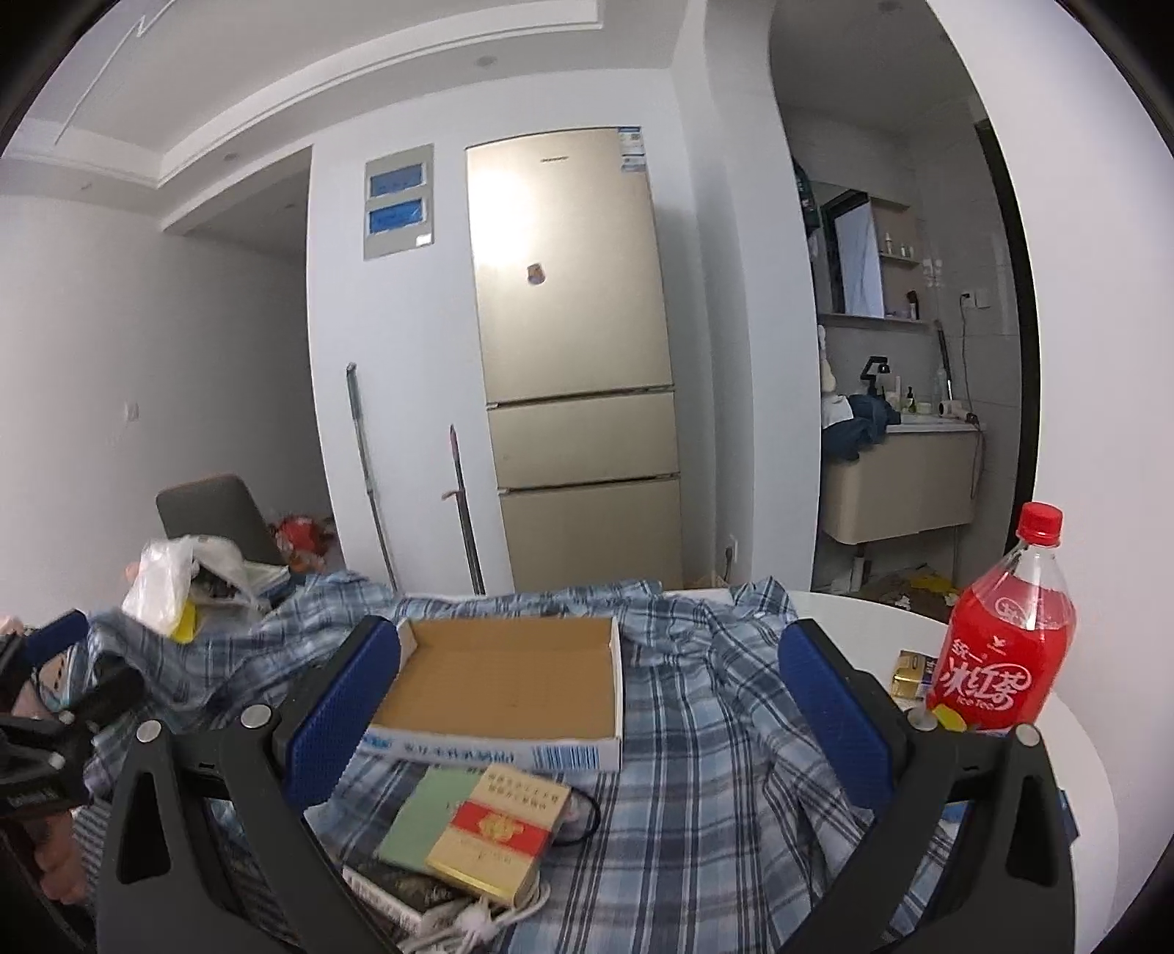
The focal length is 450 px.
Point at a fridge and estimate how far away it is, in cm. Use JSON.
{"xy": [580, 409], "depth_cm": 123.3}
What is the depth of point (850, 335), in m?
1.61
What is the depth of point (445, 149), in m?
1.46
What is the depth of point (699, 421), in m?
1.76
